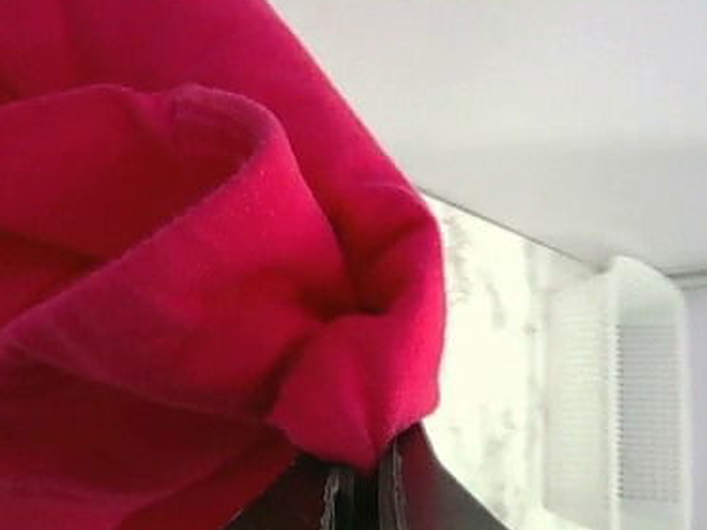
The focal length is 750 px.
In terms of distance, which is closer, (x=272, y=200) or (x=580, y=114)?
(x=272, y=200)

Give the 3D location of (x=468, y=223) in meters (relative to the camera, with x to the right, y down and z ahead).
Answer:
(0.129, -0.046, 0.835)

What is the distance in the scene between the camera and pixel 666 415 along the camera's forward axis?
1011mm

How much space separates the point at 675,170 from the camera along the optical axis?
2.153ft

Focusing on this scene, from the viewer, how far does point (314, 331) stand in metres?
0.130

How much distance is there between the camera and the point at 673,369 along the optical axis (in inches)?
40.14

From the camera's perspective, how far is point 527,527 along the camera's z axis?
861mm

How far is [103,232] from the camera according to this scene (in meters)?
0.169

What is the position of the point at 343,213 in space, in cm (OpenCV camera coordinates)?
(-0.2, -1.0, 14.2)

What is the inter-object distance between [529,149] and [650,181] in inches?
5.52

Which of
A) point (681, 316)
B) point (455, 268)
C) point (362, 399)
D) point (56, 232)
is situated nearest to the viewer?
point (362, 399)

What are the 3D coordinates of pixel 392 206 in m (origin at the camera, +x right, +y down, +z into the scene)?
(0.007, -0.011, 0.138)

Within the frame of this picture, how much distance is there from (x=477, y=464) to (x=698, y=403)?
398 mm

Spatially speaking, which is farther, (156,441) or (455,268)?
(455,268)

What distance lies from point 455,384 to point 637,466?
1.316ft

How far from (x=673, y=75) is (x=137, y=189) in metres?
0.424

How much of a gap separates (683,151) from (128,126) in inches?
22.08

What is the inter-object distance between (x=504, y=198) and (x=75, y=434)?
66.9 cm

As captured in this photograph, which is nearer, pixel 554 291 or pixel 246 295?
pixel 246 295

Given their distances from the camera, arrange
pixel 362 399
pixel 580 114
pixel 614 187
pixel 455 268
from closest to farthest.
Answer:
pixel 362 399, pixel 580 114, pixel 614 187, pixel 455 268

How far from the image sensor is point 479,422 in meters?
0.809

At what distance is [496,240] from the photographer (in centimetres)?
87.6

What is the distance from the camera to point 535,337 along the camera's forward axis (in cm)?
91.8
